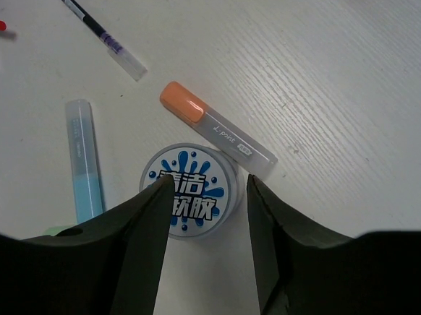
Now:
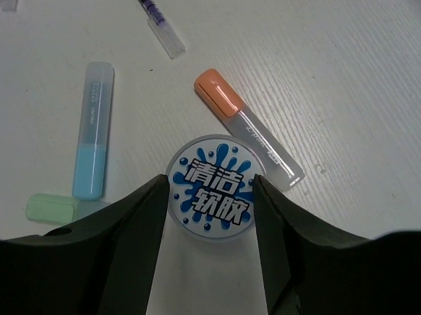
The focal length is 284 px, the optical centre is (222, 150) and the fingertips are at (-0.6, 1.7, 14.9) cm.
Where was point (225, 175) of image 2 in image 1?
[190, 178]
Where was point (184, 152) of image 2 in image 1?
[151, 166]
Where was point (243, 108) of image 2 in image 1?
[208, 111]
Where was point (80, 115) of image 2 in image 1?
[69, 151]
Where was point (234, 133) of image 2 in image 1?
[204, 135]
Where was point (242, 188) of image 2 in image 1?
[207, 186]
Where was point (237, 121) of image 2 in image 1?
[205, 124]
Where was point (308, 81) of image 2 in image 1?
[264, 70]
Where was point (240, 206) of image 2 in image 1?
[209, 203]
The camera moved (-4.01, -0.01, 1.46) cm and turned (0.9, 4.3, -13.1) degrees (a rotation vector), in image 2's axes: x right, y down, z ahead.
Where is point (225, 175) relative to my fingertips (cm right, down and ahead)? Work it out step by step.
Same point in image 1: (190, 178)
Lens distortion: small
Corrected for the turn = (190, 178) rotated by (-0.9, -4.3, 13.1) degrees = (162, 172)
Parallax in x = 162 - 225 = -63 px
Pixels from centre = 162 - 222 = -60 px
Depth = (focal length * move right - pixels from centre * move ahead) / parallax = (284 * (-4.01) - (-60) * 1.46) / (-63) = (-1138.84 - (-87.6)) / (-63) = -1051.24 / (-63) = 16.7 cm
Right of the camera = (x - centre x) * depth / focal length = (225 - 222) * 16.7 / 284 = 0.2 cm
Down from the camera = (y - centre y) * depth / focal length = (175 - 150) * 16.7 / 284 = 1.5 cm
From the fingertips = (right, down, depth) - fingertips = (0.2, 1.5, 16.7) - (-0.6, 1.7, 14.9) = (0.8, -0.2, 1.8) cm
Between the fingers? maybe
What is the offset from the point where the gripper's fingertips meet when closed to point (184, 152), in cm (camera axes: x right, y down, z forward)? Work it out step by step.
Same point in image 1: (151, 166)
Lens distortion: small
Corrected for the turn = (151, 166) rotated by (-0.9, -4.3, 13.1) degrees = (126, 151)
Parallax in x = 126 - 184 = -58 px
Pixels from centre = 126 - 222 = -96 px
Depth = (focal length * move right - pixels from centre * move ahead) / parallax = (284 * (-4.01) - (-96) * 1.46) / (-58) = (-1138.84 - (-140.16)) / (-58) = -998.68 / (-58) = 17.2 cm
Right of the camera = (x - centre x) * depth / focal length = (184 - 222) * 17.2 / 284 = -2.3 cm
Down from the camera = (y - centre y) * depth / focal length = (152 - 150) * 17.2 / 284 = 0.1 cm
From the fingertips = (right, down, depth) - fingertips = (-2.3, 0.1, 17.2) - (-0.6, 1.7, 14.9) = (-1.7, -1.6, 2.3) cm
Between the fingers? no
